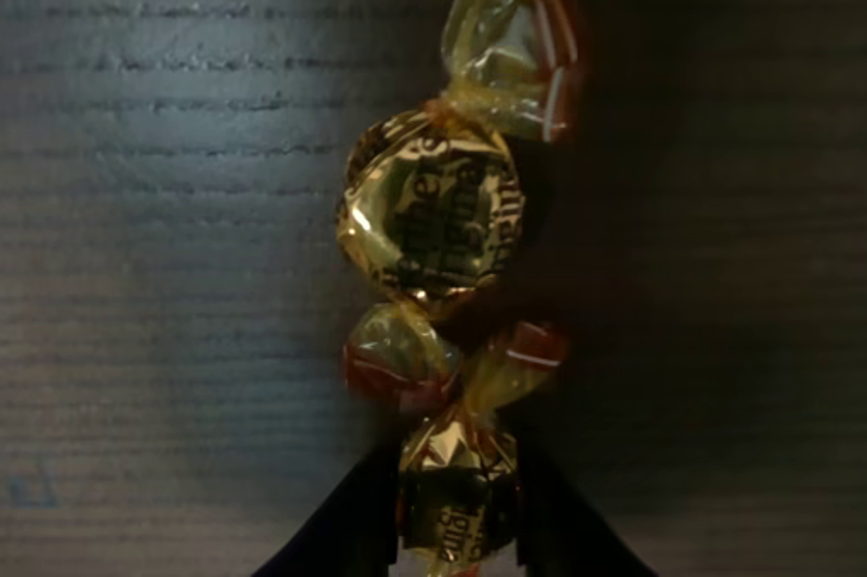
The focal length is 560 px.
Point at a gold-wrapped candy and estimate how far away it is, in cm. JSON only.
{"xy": [428, 230], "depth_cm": 6.4}
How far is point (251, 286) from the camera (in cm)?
8.2
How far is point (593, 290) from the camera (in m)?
0.084
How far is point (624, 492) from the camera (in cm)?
9.9
